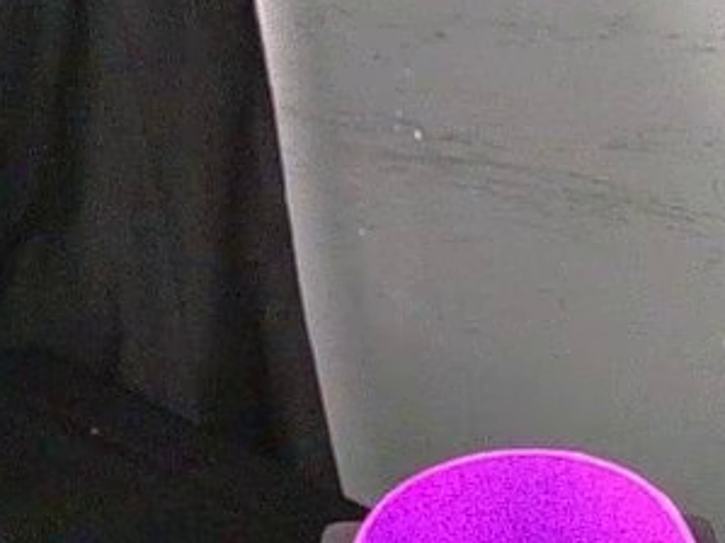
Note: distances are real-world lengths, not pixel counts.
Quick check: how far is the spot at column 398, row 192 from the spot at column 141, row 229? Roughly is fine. Close to 11 in.
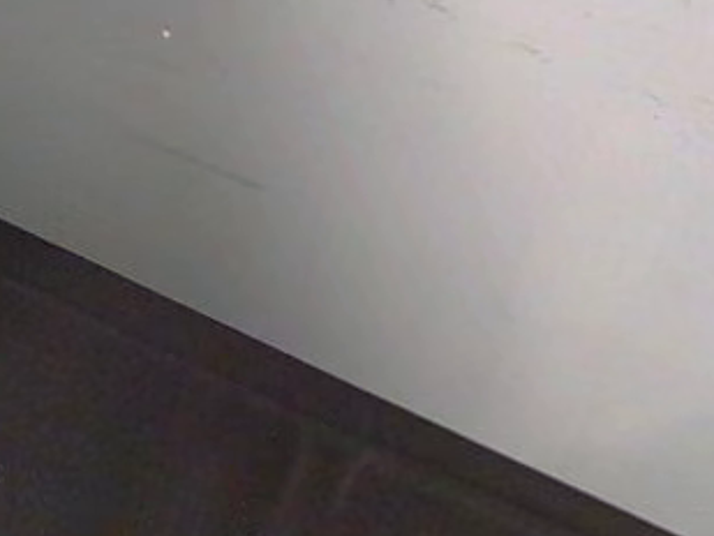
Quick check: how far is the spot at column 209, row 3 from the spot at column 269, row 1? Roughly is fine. Close to 2 in.
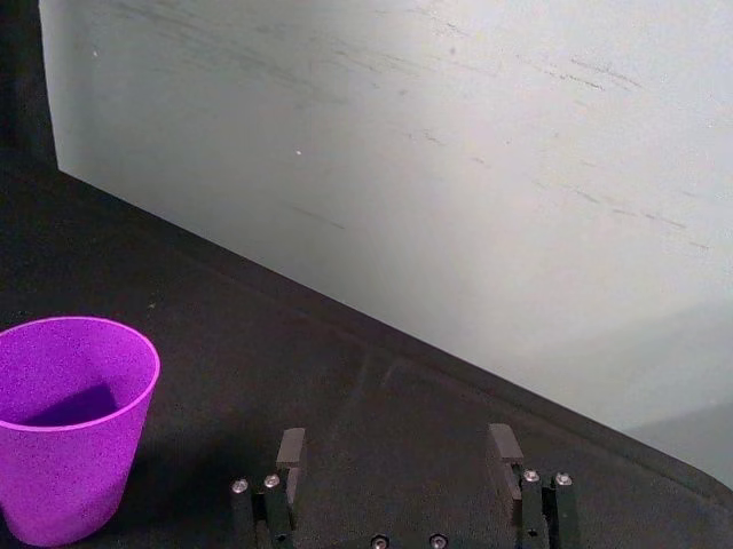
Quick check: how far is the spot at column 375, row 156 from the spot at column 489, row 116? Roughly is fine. Close to 7 in.
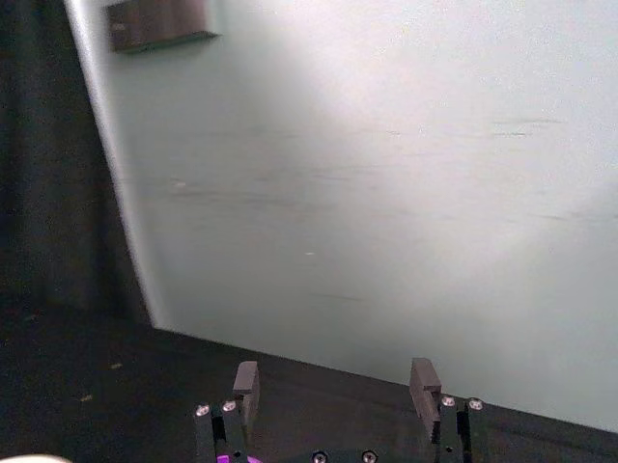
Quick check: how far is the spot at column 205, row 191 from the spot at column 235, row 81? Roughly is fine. Close to 10 in.
